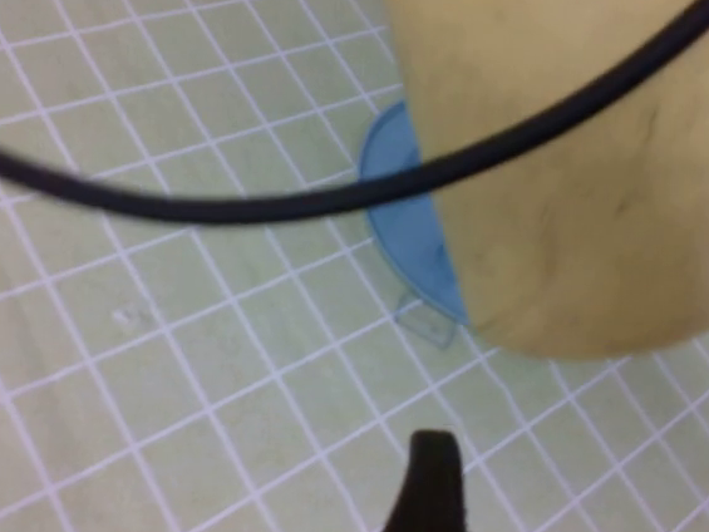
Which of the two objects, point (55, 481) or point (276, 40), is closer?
point (55, 481)

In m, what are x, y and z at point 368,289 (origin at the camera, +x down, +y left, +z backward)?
(0.014, -0.008, -0.456)

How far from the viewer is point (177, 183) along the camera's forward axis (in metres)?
0.44

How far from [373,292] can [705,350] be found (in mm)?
250

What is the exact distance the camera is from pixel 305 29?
538 millimetres

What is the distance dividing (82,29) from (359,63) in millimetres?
185

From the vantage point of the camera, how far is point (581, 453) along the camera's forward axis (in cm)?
45.6

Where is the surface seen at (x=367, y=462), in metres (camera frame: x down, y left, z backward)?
(0.105, -0.007, -0.404)

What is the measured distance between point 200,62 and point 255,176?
0.09 meters

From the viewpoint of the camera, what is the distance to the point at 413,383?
17.19 inches

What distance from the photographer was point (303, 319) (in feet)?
1.41

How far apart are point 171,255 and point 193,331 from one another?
4.7 cm

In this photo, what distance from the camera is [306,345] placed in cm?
42.3

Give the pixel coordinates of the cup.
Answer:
[576, 178]

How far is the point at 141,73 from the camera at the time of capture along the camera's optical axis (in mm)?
470

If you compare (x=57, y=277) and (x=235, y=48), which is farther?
(x=235, y=48)

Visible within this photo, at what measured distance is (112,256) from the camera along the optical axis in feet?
1.33
